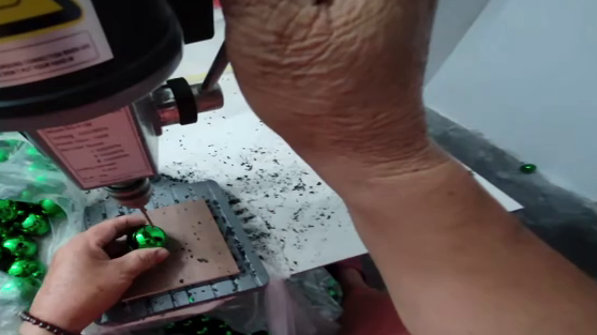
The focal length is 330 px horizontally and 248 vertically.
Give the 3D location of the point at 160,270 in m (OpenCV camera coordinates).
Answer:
(-0.121, 0.123, 0.270)

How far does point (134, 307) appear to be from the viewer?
25.2 centimetres

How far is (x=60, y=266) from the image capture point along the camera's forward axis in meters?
0.195

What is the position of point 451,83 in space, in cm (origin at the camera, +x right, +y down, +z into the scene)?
(51.7, -38.5, 155.7)

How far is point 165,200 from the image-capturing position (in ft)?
1.117

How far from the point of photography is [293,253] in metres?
0.346

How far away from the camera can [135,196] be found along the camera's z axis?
0.186m

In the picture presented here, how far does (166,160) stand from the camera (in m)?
0.409

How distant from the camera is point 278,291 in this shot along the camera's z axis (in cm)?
31.9

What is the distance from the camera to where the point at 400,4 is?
4.09 inches

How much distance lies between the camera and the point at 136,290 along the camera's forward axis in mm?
254

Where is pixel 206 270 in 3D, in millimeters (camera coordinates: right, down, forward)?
(-78, 122, 280)
